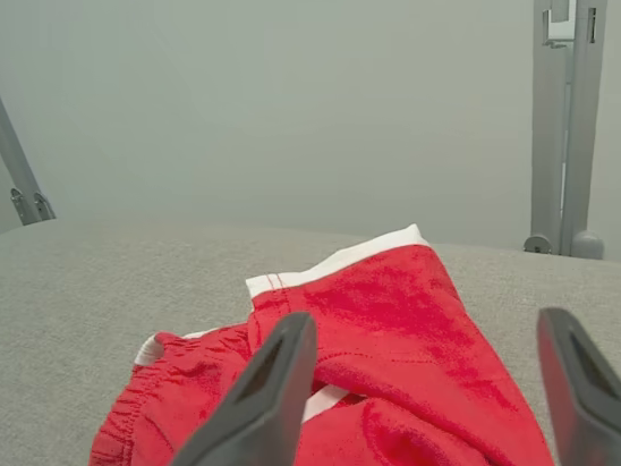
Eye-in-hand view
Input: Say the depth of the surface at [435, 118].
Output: 70.7 cm.
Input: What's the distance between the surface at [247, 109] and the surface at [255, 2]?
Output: 14.7 cm.
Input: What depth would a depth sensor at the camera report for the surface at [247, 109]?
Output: 85.6 cm.
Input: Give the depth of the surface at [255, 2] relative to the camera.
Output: 77.4 cm.
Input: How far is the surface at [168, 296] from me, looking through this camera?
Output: 42.4 cm.
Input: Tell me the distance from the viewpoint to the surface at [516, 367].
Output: 27.8 cm.
